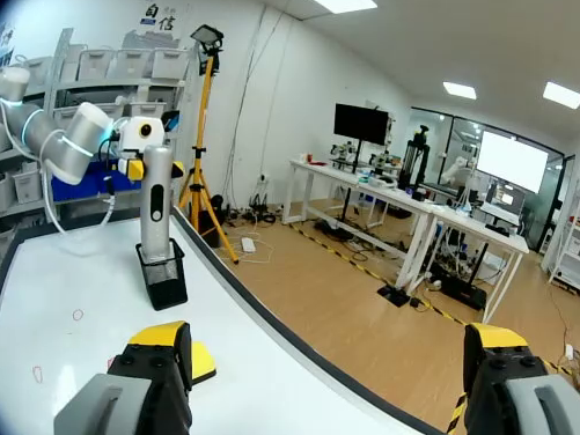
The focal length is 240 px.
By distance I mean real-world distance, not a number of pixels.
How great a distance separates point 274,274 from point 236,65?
223.0 centimetres

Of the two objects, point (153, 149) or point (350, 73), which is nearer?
point (153, 149)

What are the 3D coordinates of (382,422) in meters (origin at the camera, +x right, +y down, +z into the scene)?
(0.106, 0.267, 0.215)

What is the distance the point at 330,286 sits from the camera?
5.963 feet

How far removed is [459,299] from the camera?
1.690m

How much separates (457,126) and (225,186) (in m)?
5.121

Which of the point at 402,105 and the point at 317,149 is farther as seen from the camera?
the point at 402,105

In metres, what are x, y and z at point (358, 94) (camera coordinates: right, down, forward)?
(1.107, -2.139, 3.704)

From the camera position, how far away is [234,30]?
207.7 cm

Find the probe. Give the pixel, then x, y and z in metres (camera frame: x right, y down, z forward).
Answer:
(155, 205), at (-0.207, -0.019, 0.333)

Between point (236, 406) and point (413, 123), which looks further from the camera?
point (413, 123)

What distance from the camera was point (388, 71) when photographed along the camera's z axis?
3.779 meters

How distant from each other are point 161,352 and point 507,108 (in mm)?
5299

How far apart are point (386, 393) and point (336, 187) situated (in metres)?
3.600

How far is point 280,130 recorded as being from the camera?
302.5 centimetres

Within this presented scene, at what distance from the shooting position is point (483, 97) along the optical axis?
3.010 meters

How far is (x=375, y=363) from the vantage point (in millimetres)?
1128

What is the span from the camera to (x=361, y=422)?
218 mm
